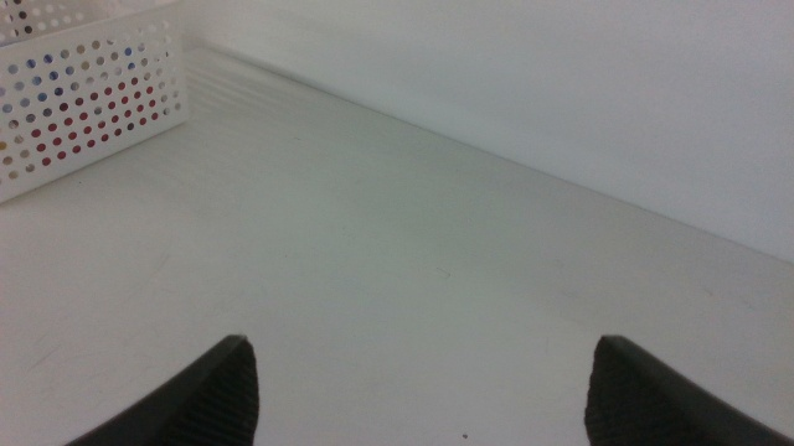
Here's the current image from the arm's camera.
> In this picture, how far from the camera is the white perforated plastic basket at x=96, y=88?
Around 56.4 cm
